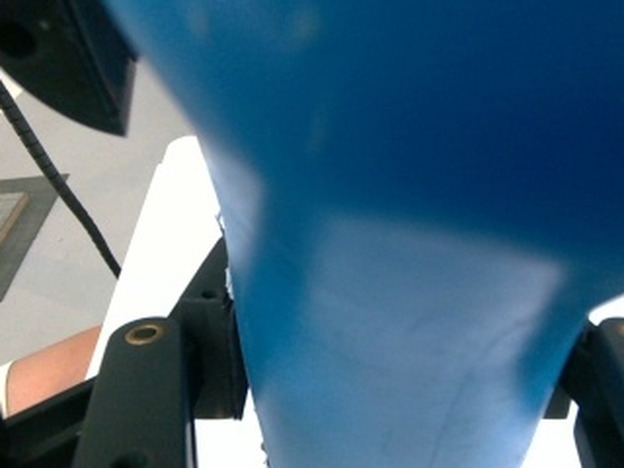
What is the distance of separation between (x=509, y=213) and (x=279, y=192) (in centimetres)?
2.4

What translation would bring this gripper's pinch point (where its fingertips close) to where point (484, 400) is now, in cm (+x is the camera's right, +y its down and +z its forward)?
(1.5, 2.0, -4.7)

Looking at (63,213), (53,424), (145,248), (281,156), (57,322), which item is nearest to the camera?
(281,156)

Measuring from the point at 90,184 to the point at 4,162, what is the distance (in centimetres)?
35.2

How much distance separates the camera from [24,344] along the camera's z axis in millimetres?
833

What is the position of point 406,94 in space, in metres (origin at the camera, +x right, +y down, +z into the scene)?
(0.008, -0.012, 0.037)

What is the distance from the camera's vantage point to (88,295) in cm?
91.3

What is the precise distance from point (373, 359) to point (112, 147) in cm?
136.6

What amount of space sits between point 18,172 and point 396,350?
4.794ft

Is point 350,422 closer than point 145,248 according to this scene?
Yes

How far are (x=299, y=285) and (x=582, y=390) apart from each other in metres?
0.056

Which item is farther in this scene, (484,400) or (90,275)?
(90,275)

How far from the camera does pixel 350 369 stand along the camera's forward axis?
6.2 cm

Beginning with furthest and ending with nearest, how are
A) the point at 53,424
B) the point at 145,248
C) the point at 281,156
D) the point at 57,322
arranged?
the point at 57,322, the point at 145,248, the point at 53,424, the point at 281,156

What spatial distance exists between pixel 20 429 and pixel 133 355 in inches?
0.69

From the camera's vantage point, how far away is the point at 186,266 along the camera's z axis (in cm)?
35.1

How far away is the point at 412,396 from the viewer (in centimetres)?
6.4

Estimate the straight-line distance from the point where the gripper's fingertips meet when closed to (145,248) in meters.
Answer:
0.299

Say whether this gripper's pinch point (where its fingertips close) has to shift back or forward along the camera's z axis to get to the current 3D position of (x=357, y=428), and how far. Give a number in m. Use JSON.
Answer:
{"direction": "back", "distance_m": 0.041}

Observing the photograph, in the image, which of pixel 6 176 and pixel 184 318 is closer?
pixel 184 318

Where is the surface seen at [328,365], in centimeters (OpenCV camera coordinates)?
(0.3, 2.0, 6.3)

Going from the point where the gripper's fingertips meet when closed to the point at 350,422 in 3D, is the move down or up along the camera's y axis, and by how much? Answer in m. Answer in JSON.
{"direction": "down", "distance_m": 0.025}

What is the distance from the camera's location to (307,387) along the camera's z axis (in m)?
0.069

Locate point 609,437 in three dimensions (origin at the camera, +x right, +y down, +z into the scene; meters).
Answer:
(0.046, 0.032, 0.064)

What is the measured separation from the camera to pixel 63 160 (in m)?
1.221

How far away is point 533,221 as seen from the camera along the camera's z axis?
42 millimetres

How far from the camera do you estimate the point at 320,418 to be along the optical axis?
72 millimetres
